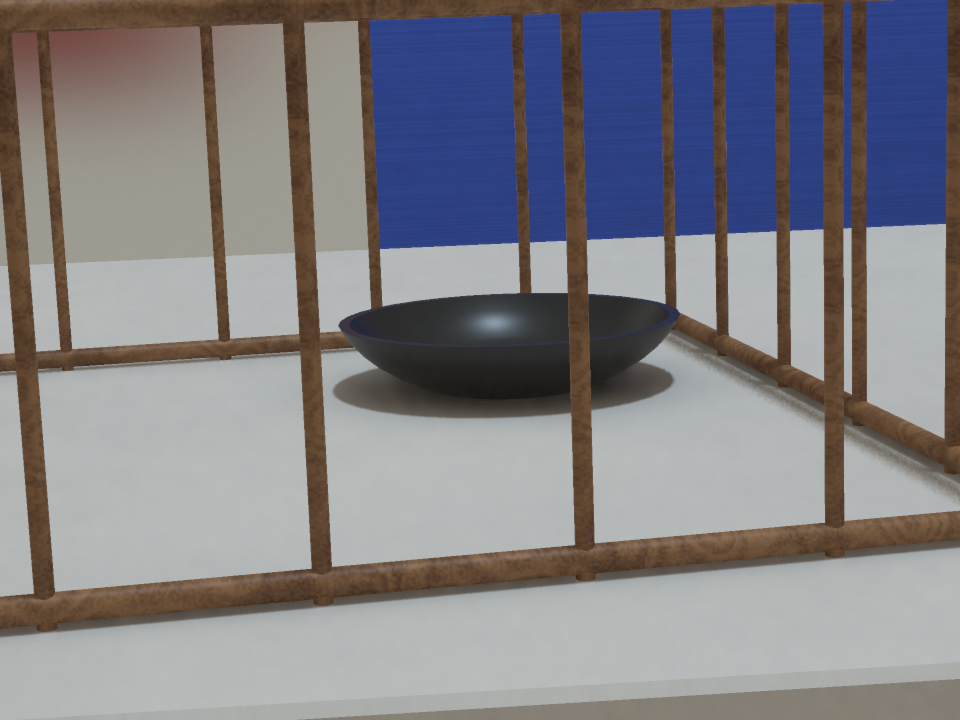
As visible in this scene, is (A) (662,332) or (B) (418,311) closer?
(A) (662,332)

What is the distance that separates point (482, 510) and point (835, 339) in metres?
0.090

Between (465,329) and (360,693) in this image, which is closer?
(360,693)

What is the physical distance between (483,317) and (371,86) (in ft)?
0.265

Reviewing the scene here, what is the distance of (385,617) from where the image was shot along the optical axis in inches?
13.03

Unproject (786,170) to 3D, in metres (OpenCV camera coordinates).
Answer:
(0.082, -0.051, 0.509)

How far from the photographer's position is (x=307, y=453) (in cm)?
33.5

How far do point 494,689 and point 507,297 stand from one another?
293mm

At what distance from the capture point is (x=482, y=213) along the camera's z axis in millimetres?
1450

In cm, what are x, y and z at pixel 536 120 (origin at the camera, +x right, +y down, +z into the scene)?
(4.3, -18.1, 144.1)

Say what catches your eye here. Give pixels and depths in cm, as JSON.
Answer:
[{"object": "bowl", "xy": [504, 327], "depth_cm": 57.3}]

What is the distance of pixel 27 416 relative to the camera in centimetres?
32.3

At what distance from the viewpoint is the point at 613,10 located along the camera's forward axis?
1.968ft

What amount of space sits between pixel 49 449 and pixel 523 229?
0.189 m

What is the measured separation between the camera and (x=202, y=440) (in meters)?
0.479

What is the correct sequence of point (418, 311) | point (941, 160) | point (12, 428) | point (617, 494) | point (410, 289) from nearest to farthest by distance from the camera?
point (617, 494) → point (12, 428) → point (418, 311) → point (410, 289) → point (941, 160)

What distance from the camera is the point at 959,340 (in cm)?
41.2

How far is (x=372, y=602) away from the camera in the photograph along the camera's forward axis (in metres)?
0.340
